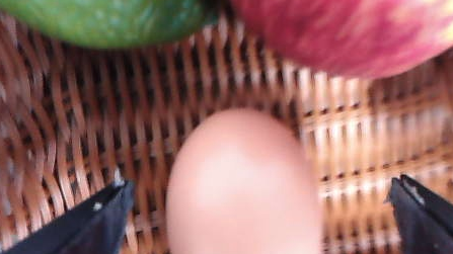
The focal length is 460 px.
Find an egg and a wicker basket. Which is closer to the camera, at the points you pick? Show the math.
Egg: at (243, 215), depth ≈ 11.5 cm
Wicker basket: at (38, 116), depth ≈ 14.5 cm
Compare the depths: 11.5 < 14.5
Closer: egg
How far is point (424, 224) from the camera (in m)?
0.104
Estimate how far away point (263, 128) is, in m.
0.125
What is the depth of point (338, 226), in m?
0.159
